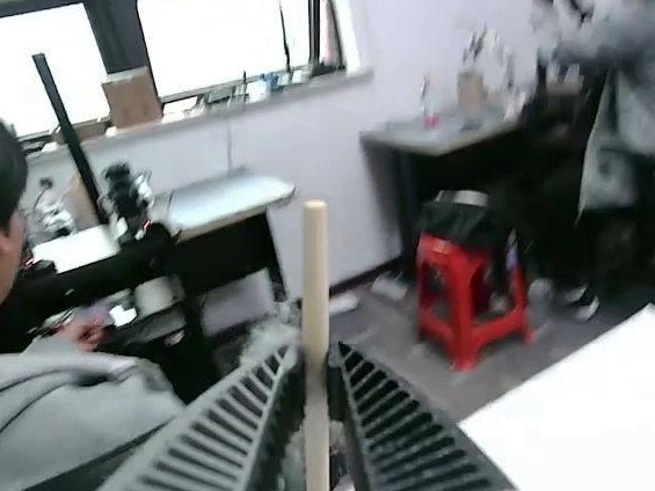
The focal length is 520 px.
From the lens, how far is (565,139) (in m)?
1.941

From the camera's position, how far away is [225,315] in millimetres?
2263

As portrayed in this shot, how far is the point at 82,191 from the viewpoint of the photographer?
1478 mm

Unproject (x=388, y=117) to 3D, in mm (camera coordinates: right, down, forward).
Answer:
(282, -586, 2399)

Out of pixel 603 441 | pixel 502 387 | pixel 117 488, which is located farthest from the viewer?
pixel 502 387

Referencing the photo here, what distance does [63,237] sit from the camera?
1.418m

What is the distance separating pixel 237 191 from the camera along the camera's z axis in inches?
74.10

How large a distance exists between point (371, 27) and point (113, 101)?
1101 mm

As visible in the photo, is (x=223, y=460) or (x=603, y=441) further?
(x=603, y=441)

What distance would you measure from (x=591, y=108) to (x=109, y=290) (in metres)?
1.693

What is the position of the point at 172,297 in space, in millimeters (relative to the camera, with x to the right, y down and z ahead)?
(-395, 132, 1341)

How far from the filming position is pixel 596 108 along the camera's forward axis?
1843mm

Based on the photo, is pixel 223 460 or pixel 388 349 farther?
pixel 388 349

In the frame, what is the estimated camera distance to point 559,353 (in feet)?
5.852

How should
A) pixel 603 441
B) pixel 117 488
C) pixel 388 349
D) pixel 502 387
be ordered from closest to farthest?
pixel 117 488
pixel 603 441
pixel 502 387
pixel 388 349

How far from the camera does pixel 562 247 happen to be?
202.0 centimetres

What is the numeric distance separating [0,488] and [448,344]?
1.657 m

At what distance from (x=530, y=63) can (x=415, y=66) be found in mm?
596

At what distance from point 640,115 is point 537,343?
2.706 ft

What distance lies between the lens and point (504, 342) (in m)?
1.903

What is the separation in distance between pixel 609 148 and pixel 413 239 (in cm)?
91.5

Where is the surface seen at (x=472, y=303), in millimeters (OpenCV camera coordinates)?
(551, 223, 1977)
